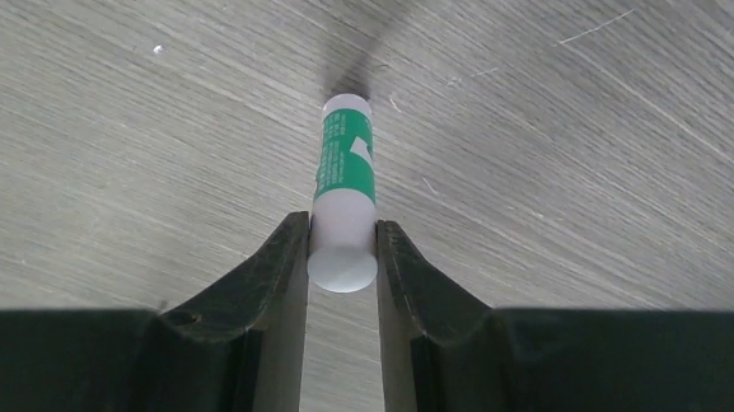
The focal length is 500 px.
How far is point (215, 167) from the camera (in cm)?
22.6
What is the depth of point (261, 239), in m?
0.26
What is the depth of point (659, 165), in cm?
22.8
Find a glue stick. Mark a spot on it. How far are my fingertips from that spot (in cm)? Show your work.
Where the fingertips would meet: at (342, 230), depth ≈ 14.9 cm
Glue stick: at (342, 266), depth ≈ 13.3 cm
Ahead = object depth - fingertip depth = 13.3 - 14.9 = -1.6 cm
Right of the fingertips ≈ 0.0 cm
Down from the fingertips ≈ 0.8 cm
Total distance = √(ahead² + right² + down²) = √((-1.6)² + 0.0² + 0.8²) = 1.8 cm
